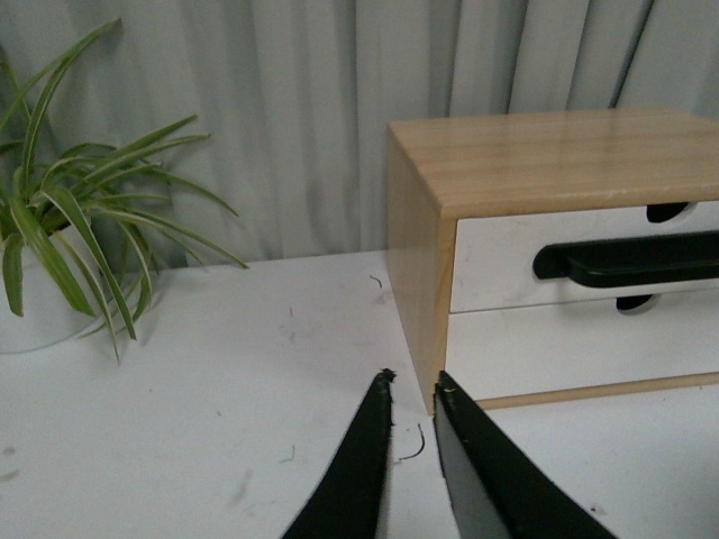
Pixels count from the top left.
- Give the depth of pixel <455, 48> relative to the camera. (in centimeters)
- Approximately 52.4 cm.
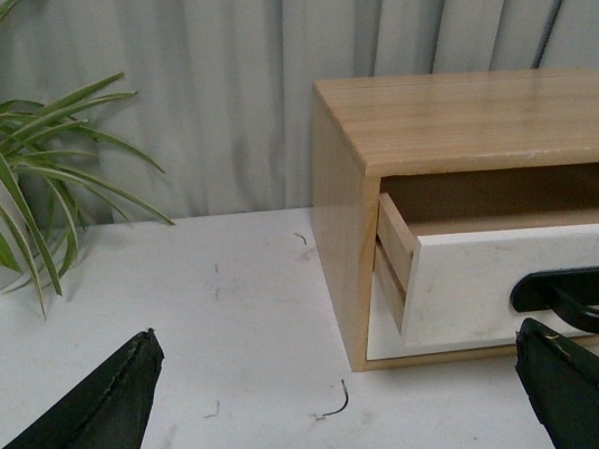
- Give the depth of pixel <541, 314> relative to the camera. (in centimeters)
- Approximately 27.4 cm.
